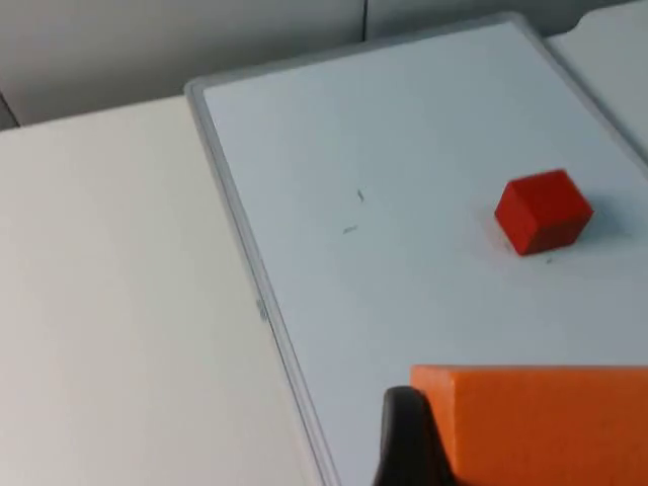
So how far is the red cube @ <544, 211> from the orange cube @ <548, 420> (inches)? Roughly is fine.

17 inches

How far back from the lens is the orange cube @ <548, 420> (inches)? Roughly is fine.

4 inches

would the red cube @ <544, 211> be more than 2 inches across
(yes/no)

Yes

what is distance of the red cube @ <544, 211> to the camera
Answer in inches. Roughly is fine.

19 inches

